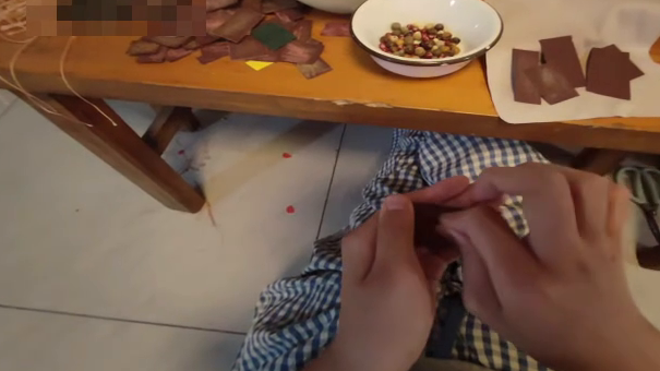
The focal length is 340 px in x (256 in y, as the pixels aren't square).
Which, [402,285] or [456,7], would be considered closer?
[402,285]

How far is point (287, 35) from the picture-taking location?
0.300m

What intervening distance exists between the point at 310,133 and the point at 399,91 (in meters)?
0.519

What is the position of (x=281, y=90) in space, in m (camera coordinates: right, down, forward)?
(-0.040, -0.104, 0.278)

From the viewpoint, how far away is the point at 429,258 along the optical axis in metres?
0.208

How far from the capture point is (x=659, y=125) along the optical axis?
0.219 metres

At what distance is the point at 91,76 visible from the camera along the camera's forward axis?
12.38 inches

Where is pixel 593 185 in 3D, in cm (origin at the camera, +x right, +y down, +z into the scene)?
(10.7, 0.1, 12.9)

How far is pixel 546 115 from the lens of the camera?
0.234 meters

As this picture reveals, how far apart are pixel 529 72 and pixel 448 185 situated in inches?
6.10

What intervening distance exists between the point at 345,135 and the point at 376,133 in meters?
0.071

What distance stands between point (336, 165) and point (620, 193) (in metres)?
0.607

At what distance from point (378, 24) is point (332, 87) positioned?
8.7 centimetres

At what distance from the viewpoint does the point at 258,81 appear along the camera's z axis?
0.937ft

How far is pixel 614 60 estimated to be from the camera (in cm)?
24.0

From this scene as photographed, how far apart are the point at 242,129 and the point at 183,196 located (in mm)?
248

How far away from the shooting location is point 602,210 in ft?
0.439

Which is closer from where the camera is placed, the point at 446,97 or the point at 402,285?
the point at 402,285

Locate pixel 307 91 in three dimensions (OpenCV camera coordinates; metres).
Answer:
(-0.018, -0.101, 0.274)

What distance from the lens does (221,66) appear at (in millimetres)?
296
